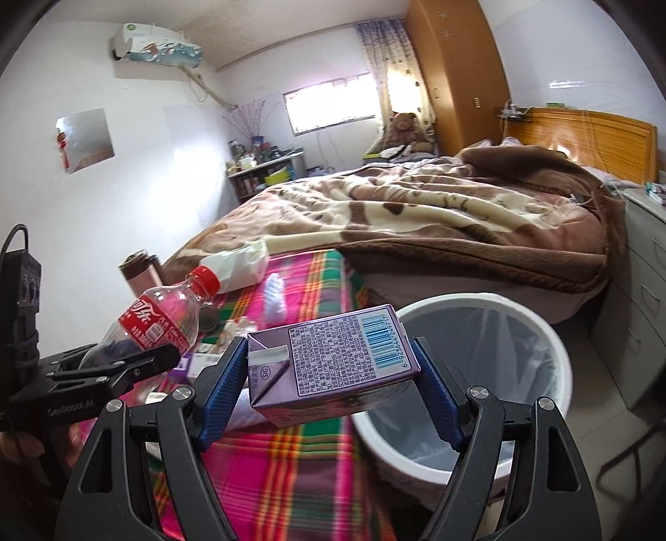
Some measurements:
How much distance separates the camera from point x=225, y=218? Tell me briefly.
Answer: The camera is 46.0in from point x=225, y=218.
Say which is nearer to the lens: the bed near x=437, y=217 or the purple drink carton near x=333, y=362. Tell me briefly.
Answer: The nearer one is the purple drink carton.
Looking at this photo, would you say point x=316, y=101 is nearer to the camera than point x=276, y=443?
Answer: No
Tell me how far into the scene point x=446, y=178 sits, measured from the camera. Tell me briefly.
Answer: Point x=446, y=178 sits about 33.9in away.
Please tell me the depth of point x=270, y=401 as seen from the camera. Tell me briefly.
Answer: I'd say 3.5in.
Who's closer to the camera, point x=421, y=210 or point x=235, y=168? Tell me briefly.
Answer: Pretty sure it's point x=421, y=210.
